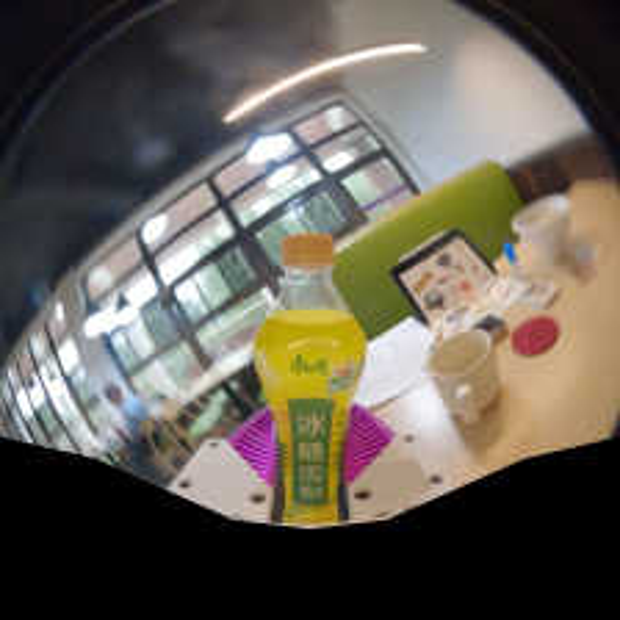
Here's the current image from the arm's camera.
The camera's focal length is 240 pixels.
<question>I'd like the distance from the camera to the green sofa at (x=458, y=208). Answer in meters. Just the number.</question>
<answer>1.025</answer>
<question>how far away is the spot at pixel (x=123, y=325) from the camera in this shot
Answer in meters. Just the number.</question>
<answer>2.752</answer>
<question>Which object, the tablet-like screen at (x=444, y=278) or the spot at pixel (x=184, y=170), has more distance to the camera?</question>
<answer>spot at pixel (x=184, y=170)</answer>
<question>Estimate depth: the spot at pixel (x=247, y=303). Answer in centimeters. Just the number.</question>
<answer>308.1</answer>
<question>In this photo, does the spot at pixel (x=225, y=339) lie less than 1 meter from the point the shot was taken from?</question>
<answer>no</answer>
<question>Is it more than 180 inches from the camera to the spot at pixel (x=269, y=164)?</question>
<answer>no</answer>
